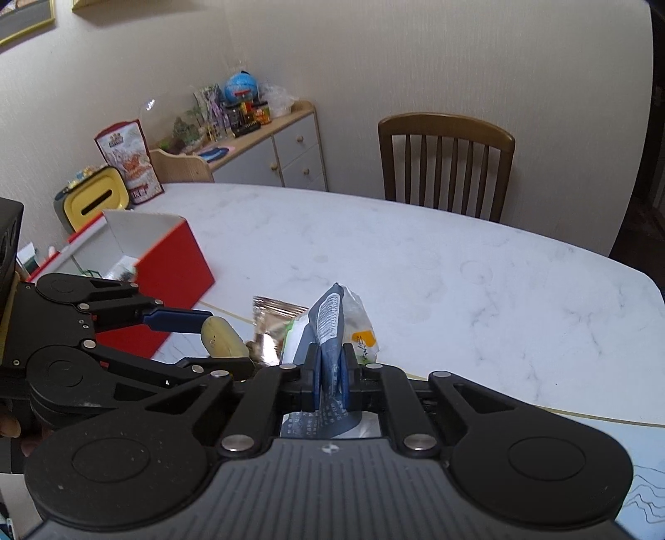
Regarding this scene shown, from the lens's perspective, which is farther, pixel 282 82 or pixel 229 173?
pixel 282 82

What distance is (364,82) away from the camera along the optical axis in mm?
931

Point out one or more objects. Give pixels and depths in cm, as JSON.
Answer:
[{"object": "white marble table", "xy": [437, 283], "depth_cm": 36.7}, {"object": "blue-and-white pouch", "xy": [333, 328], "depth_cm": 12.4}, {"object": "wooden chair", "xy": [447, 126], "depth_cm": 83.7}]

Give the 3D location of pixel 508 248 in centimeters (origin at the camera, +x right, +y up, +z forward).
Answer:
(25.2, 4.4, 39.4)

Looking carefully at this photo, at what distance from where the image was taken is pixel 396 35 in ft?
2.50

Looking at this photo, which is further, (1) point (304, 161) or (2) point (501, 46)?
(1) point (304, 161)

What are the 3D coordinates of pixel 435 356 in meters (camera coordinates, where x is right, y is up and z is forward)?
(0.104, -0.077, 0.294)

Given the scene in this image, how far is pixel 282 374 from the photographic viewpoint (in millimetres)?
90

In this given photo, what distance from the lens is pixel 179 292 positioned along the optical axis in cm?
36.3

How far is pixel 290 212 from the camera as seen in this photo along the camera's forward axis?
531 millimetres

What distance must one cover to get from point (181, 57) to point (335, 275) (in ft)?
3.35

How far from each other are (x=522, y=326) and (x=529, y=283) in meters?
0.08

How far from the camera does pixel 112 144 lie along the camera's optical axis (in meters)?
0.60

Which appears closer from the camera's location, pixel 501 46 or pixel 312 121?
pixel 501 46

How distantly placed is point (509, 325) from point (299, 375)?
295 mm

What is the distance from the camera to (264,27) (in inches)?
34.65

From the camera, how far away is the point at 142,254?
0.48 meters

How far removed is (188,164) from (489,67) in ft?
3.08
